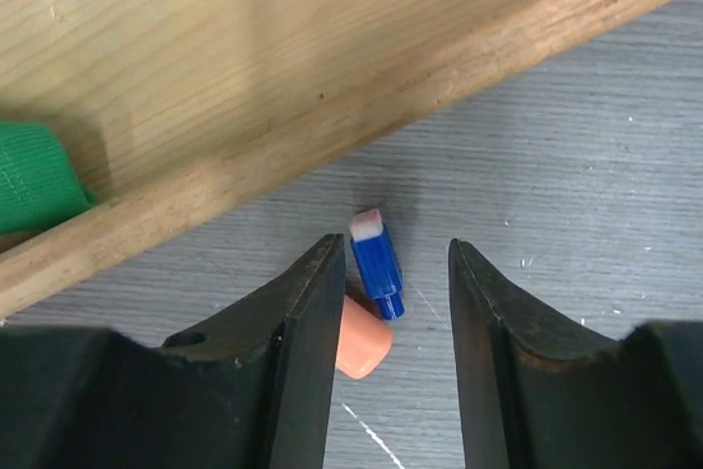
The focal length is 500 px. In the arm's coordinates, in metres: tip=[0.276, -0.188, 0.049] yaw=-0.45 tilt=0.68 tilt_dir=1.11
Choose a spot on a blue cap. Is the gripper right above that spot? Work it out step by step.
Blue cap: pixel (373, 252)
Going straight down, the gripper lands at: (394, 217)
Offset right in the picture ≈ -0.006 m
Offset up in the picture ≈ -0.010 m
Picture right, in the arm's axes = (cos(yaw), sin(yaw)) = (cos(-0.45), sin(-0.45)) = (0.900, -0.435)
Picture up, in the arm's axes = (-sin(yaw), cos(yaw)) = (0.435, 0.900)
Move = offset right · picture right + offset up · picture up = -0.006 · (0.900, -0.435) + (-0.010) · (0.435, 0.900) = (-0.010, -0.006) m
Goal = tip + move = (0.276, -0.188) + (-0.010, -0.006) = (0.266, -0.194) m
Distance to move = √((-0.010)² + (-0.006)²) = 0.012 m
Lined up (within 0.02 m)? 0.012 < 0.02, so yes
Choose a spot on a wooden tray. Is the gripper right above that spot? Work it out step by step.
Wooden tray: pixel (210, 38)
Going straight down, the gripper lands at: (394, 217)
Offset right in the picture ≈ -0.061 m
Offset up in the picture ≈ 0.062 m
Picture right, in the arm's axes = (cos(yaw), sin(yaw)) = (cos(-0.45), sin(-0.45)) = (0.900, -0.435)
Picture up, in the arm's axes = (-sin(yaw), cos(yaw)) = (0.435, 0.900)
Move = offset right · picture right + offset up · picture up = -0.061 · (0.900, -0.435) + 0.062 · (0.435, 0.900) = (-0.028, 0.082) m
Goal = tip + move = (0.276, -0.188) + (-0.028, 0.082) = (0.248, -0.106) m
Distance to move = √((-0.028)² + 0.082²) = 0.087 m
Lined up (within 0.02 m)? 0.087 ≥ 0.02, so no
